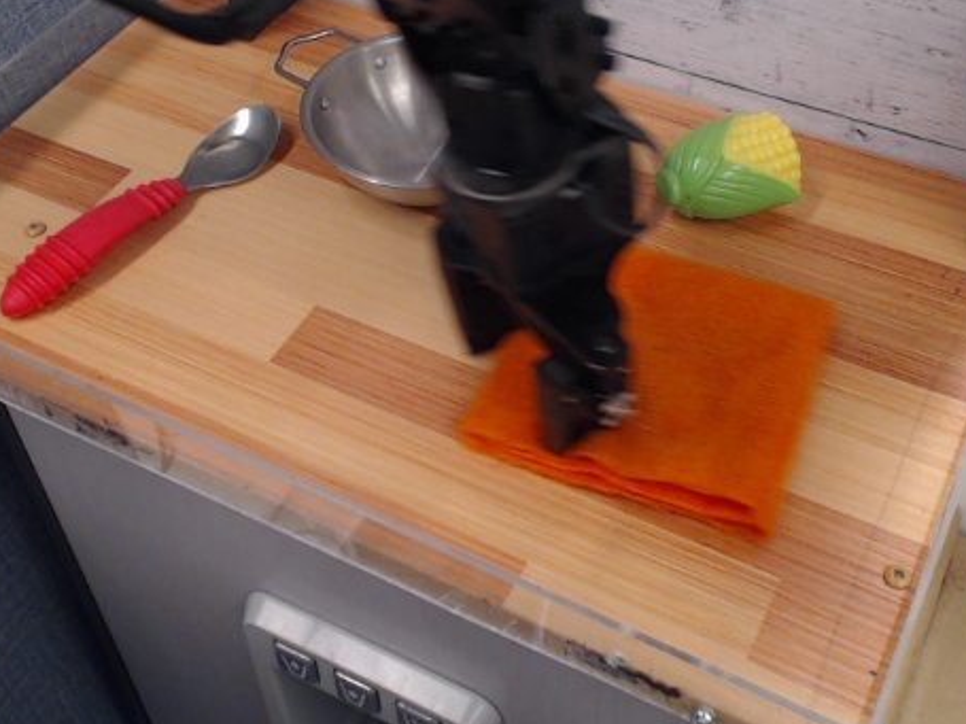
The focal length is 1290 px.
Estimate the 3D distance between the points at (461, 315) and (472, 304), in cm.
0.8
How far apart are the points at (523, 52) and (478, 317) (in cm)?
13.5
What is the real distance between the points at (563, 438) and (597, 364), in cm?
4.2
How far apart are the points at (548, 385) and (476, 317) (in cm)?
6.7
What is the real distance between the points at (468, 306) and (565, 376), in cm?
7.2
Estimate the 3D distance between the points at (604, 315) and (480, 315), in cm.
8.3
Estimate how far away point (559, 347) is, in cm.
39.7
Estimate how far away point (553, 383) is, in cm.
38.6
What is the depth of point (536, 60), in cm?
33.9
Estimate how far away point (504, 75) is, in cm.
33.5
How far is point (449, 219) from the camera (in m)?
0.435
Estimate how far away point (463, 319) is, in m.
0.454
